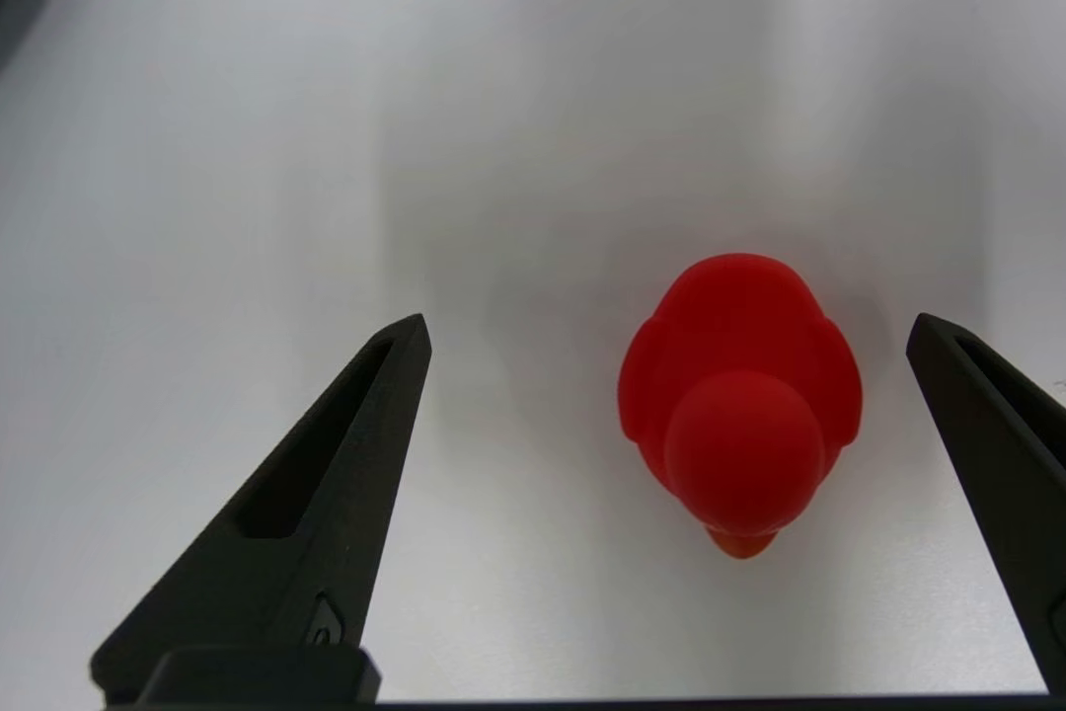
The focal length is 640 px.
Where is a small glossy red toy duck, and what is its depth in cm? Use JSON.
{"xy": [740, 399], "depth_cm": 10.8}
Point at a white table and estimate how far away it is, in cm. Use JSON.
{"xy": [186, 197], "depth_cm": 15.7}
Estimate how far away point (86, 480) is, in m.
0.160
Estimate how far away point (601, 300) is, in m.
0.145
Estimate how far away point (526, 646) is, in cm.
14.7
